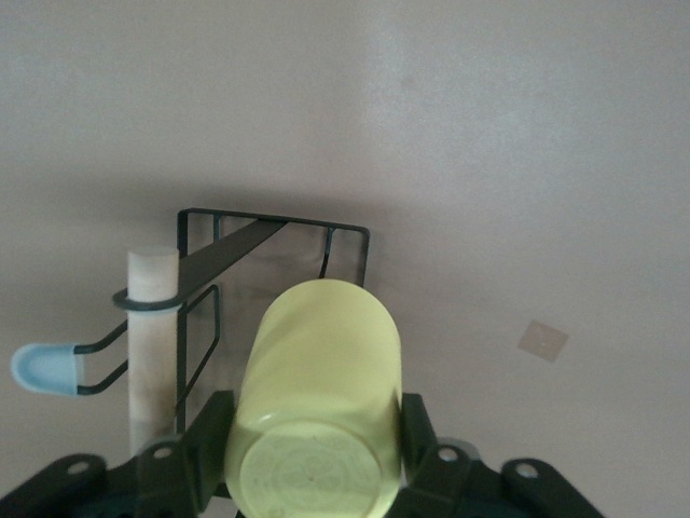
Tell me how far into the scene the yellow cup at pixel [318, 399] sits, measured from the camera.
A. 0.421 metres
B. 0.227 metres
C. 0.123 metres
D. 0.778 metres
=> C.
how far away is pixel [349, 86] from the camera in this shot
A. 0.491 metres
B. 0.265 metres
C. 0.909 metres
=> B.
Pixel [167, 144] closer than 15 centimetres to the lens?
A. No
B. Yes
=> A.
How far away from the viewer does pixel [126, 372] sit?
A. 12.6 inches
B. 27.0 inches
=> A.
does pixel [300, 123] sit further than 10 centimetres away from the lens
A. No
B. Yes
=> B.
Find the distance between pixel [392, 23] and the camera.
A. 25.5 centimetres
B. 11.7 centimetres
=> A.
